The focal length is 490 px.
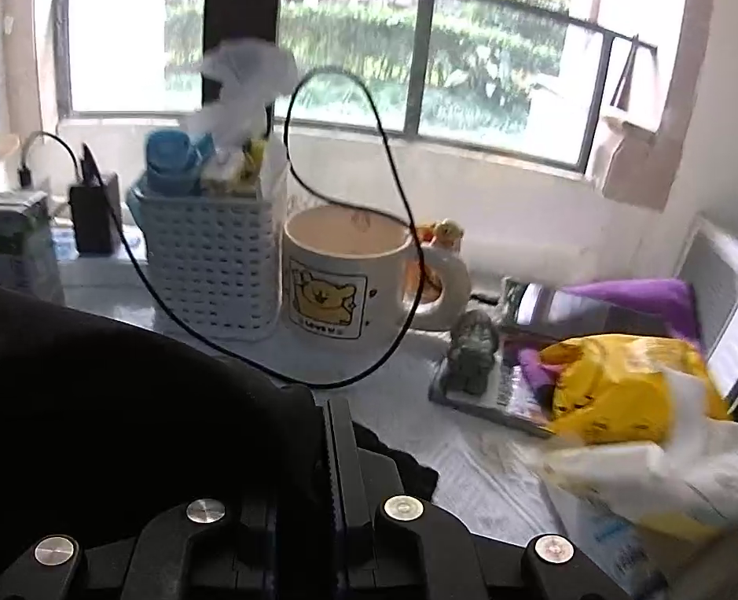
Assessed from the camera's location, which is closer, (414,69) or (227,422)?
(227,422)

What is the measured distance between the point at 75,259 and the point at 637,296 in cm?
50.5

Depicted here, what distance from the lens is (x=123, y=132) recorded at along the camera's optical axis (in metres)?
1.810

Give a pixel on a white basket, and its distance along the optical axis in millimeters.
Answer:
(212, 266), 317 millimeters

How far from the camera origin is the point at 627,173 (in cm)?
171.0

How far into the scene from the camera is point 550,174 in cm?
182.3

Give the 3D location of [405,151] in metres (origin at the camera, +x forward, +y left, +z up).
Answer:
(1.864, -0.156, 0.585)

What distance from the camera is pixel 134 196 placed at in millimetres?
300

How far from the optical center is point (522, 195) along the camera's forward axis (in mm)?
1882

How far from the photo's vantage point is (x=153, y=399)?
9.9 cm

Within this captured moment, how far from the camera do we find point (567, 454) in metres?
0.204

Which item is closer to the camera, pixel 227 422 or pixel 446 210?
pixel 227 422

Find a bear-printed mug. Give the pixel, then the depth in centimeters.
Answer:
[350, 277], 32.2 centimeters

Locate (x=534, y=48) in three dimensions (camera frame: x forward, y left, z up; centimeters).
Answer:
(166.4, -68.7, 97.8)

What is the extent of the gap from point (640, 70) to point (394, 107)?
1.090 meters

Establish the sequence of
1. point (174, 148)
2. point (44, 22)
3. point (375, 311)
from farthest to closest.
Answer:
point (44, 22) > point (375, 311) > point (174, 148)

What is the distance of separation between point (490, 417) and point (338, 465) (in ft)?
0.793

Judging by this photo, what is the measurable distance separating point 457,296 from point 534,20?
175.4 centimetres

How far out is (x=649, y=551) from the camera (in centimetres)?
20.5

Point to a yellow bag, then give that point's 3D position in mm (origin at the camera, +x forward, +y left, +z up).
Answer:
(629, 384), at (249, -151, -48)
